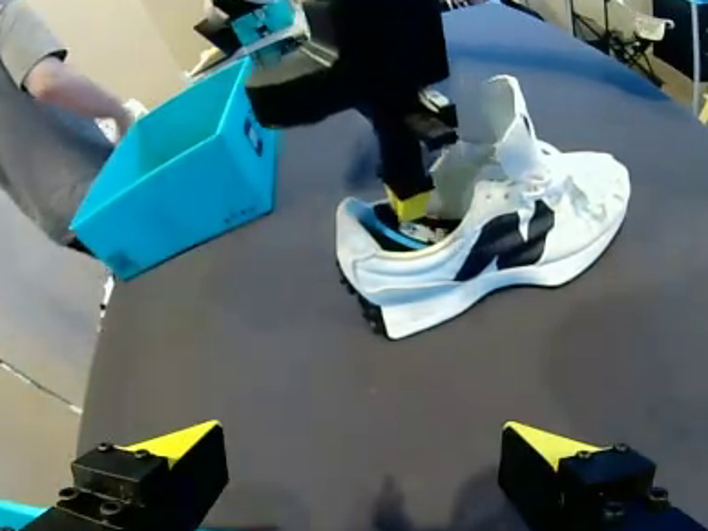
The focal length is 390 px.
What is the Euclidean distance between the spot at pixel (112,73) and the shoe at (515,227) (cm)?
267.1
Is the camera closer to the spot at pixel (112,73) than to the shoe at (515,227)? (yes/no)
No
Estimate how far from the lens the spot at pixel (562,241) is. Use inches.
11.3
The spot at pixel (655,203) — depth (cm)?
31.6
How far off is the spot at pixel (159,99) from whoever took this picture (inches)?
89.3
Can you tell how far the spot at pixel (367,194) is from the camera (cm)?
47.6
